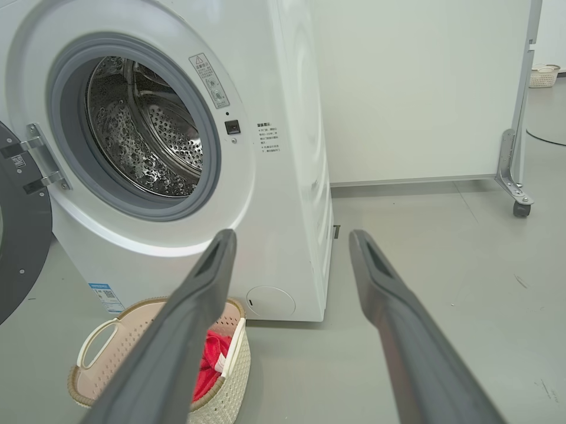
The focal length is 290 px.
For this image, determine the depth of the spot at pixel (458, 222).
about 87.2 cm
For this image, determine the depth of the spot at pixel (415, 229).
about 87.7 cm
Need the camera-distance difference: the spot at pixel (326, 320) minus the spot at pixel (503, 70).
about -13.5 cm
